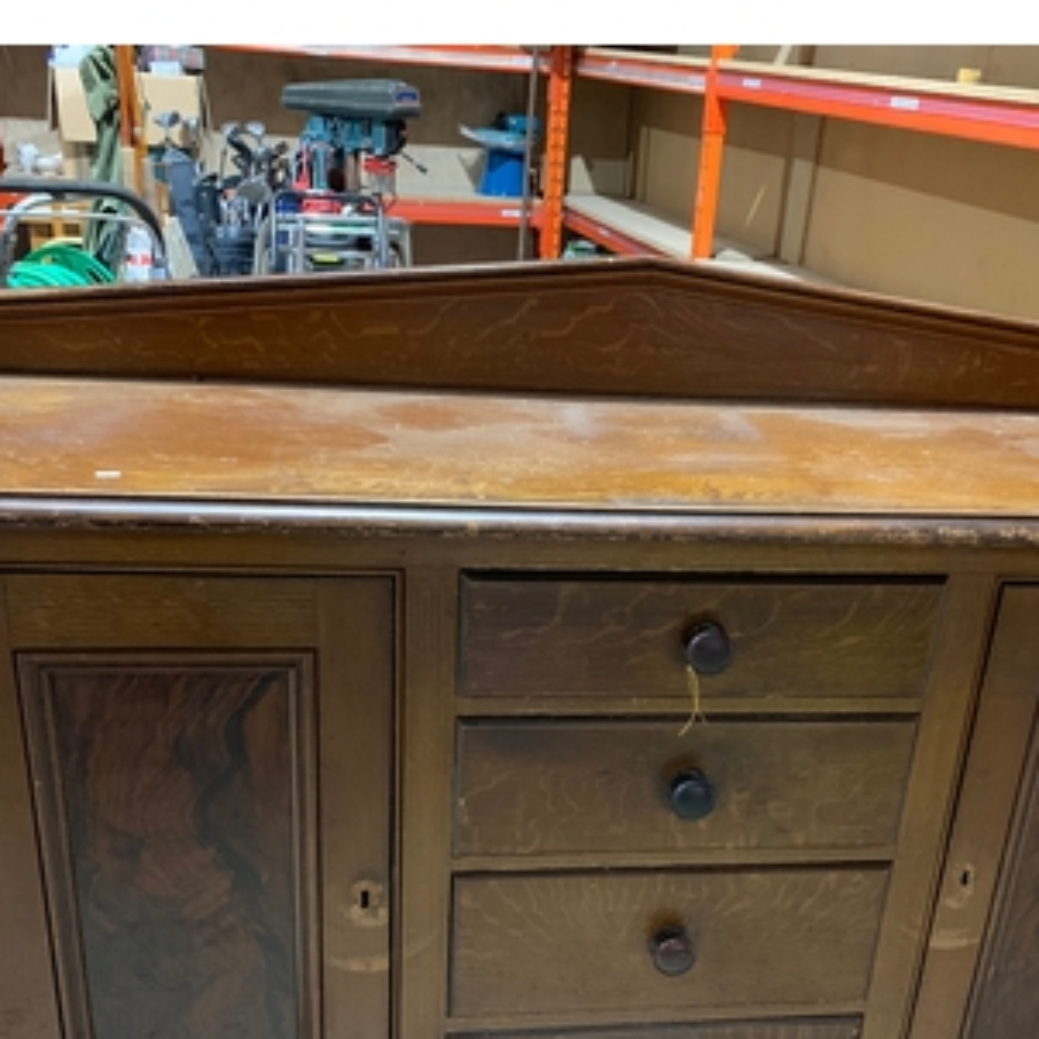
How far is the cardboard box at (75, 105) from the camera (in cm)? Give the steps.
Opposite edges: (56, 66), (80, 145)
Actual size ≈ 26.7 cm
Apparent size = √((80 - 56)² + (145 - 66)²) = 83 px
Focal length ≈ 1310 px
Depth = focal length · actual size / apparent size = 1310 · 26.7 / 83 = 421.4 cm
